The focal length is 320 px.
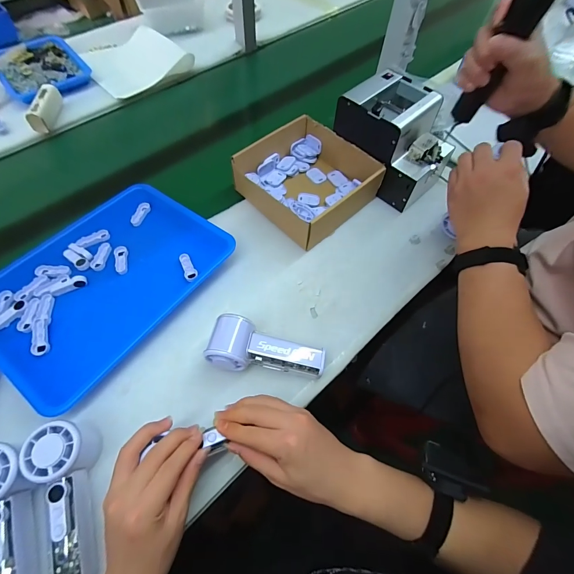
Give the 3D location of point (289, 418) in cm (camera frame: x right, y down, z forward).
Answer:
(0.3, 13.7, 33.7)

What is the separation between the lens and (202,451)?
13.25 inches

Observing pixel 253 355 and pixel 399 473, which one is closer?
pixel 399 473

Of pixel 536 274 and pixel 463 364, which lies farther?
pixel 536 274

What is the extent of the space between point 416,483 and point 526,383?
155mm

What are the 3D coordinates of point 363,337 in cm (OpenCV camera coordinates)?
(11.1, 7.4, 46.8)

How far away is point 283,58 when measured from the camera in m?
0.931

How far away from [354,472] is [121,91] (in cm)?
88.8

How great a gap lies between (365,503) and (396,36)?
0.718 m

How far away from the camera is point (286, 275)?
52.3 centimetres

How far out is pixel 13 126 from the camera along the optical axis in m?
0.671

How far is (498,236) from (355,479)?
0.329 meters

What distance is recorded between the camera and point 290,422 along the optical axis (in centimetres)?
33.3

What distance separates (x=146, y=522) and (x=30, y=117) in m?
0.748

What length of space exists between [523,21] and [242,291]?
0.500 metres

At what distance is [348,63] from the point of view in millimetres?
807

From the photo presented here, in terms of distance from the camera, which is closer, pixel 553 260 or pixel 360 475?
pixel 360 475

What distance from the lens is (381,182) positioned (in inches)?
22.62

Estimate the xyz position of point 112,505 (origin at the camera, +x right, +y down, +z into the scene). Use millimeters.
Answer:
(-156, 196, 290)

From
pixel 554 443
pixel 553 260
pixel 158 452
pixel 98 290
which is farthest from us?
pixel 98 290

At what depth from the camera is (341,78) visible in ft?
2.677

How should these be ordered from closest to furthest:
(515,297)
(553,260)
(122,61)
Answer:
(515,297), (553,260), (122,61)

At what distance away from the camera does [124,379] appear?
42.5 centimetres
